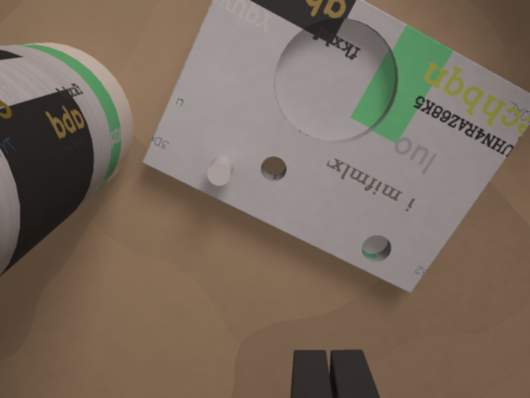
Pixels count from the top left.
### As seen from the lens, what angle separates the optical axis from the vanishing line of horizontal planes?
70°

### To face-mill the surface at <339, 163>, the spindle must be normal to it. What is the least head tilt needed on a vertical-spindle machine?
0°

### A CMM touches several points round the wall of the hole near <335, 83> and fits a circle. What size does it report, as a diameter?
44 millimeters

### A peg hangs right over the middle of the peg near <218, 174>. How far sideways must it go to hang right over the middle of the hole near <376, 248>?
70 millimeters

